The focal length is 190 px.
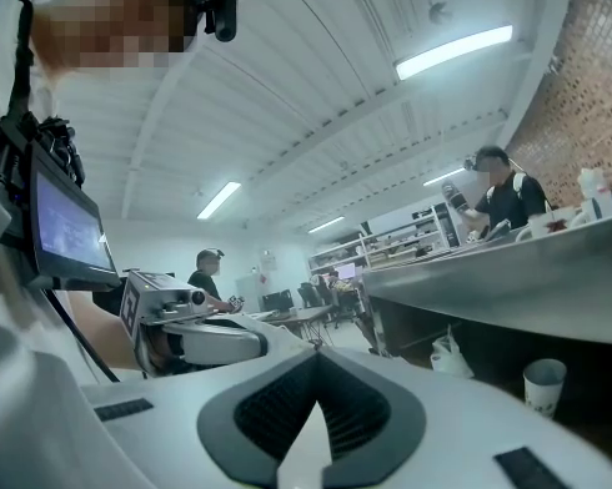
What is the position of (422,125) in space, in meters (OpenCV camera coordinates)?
(1.636, -1.733, 2.153)

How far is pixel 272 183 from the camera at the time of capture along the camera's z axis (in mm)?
3103

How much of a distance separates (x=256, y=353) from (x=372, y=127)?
2.76m

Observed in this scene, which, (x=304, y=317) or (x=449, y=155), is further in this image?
(x=449, y=155)

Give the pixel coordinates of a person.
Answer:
(500, 201)

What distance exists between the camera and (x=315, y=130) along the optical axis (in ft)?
7.06

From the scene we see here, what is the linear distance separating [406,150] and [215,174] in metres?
3.02

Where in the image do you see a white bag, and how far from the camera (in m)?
(450, 361), 0.322 m

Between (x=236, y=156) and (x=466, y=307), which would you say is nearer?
(x=466, y=307)

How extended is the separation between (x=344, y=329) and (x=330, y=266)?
4.491 feet

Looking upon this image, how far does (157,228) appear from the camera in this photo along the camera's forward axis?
9.931 ft

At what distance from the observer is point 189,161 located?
2.11 m

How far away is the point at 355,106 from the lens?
1840mm

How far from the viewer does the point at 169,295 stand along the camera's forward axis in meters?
0.18

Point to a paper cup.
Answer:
[542, 384]

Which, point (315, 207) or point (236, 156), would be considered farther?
point (315, 207)

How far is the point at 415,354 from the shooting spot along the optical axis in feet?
1.60

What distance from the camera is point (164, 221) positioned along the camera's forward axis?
3143mm

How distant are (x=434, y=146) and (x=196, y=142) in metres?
3.37

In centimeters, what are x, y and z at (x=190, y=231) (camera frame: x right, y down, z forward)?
(-227.9, -26.7, 344.0)
